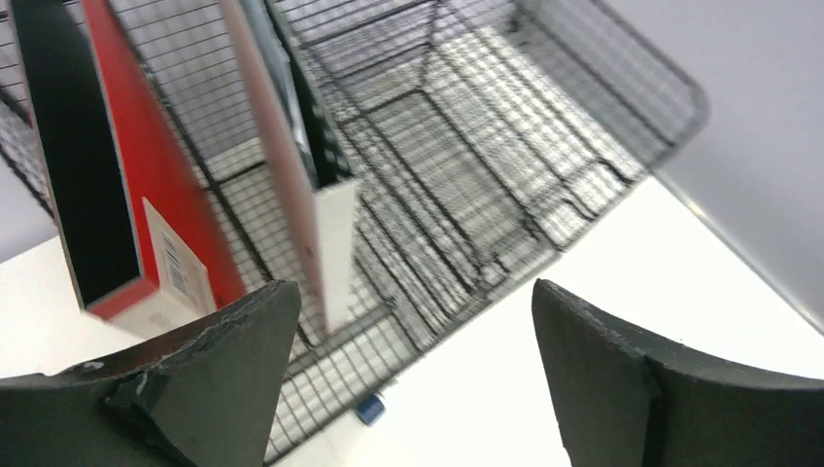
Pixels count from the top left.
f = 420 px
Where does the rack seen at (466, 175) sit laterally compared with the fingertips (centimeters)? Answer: right: 6.3 centimeters
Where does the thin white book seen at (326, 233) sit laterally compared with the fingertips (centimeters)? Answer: left: 3.8 centimeters
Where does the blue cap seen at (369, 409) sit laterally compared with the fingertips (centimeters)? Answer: left: 4.5 centimeters
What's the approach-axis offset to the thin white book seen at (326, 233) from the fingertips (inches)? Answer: roughly 1.4 inches
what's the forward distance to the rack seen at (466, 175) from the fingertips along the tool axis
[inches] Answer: roughly 13.0 inches
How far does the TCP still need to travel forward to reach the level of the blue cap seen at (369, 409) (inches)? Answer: roughly 2.0 inches
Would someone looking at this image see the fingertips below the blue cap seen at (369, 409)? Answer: no
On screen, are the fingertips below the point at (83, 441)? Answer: no
